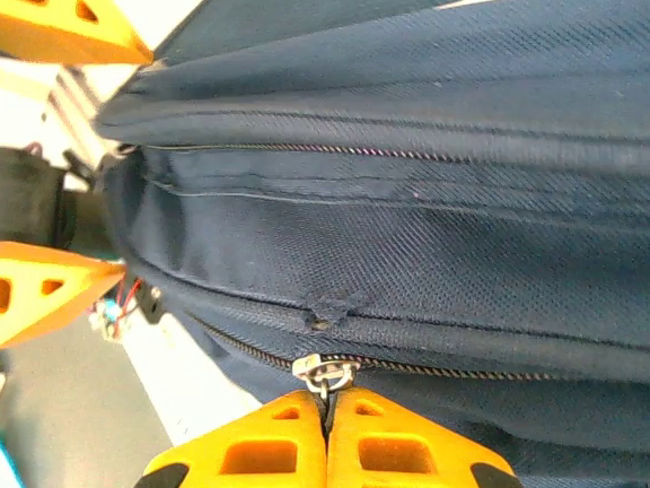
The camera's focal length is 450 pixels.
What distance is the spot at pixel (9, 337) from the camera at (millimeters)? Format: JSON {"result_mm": 121}
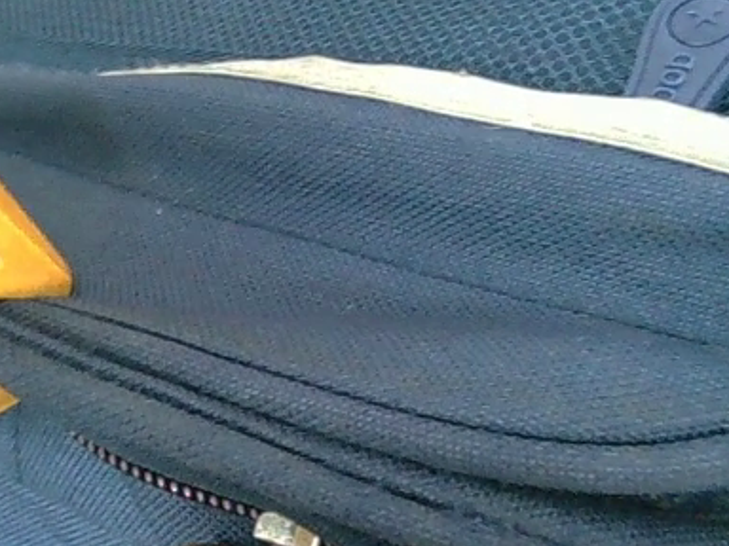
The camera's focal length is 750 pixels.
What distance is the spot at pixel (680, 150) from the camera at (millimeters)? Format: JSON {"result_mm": 87}
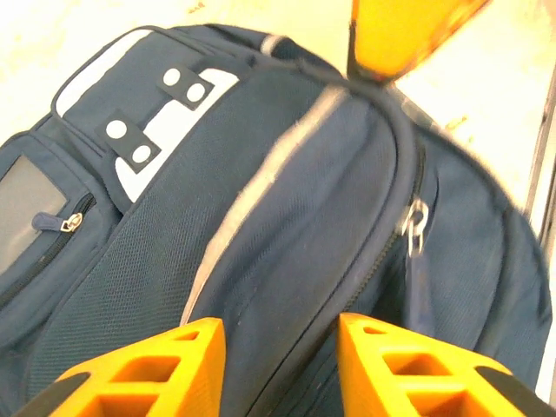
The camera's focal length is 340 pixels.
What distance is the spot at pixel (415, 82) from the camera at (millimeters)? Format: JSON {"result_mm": 355}
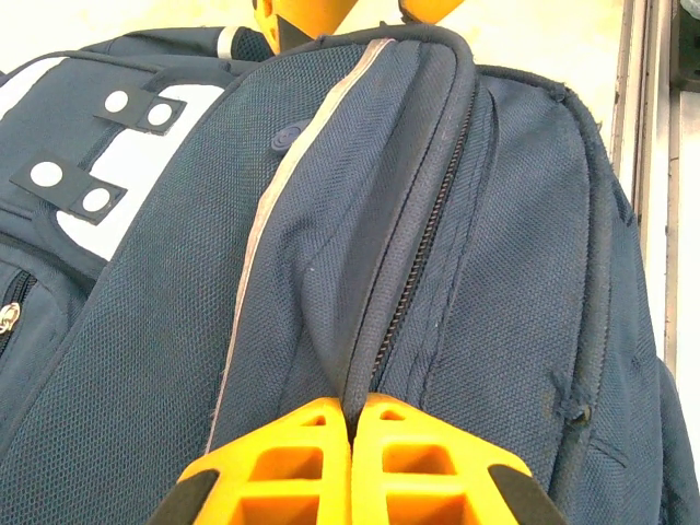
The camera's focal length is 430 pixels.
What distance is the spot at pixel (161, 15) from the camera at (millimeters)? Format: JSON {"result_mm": 419}
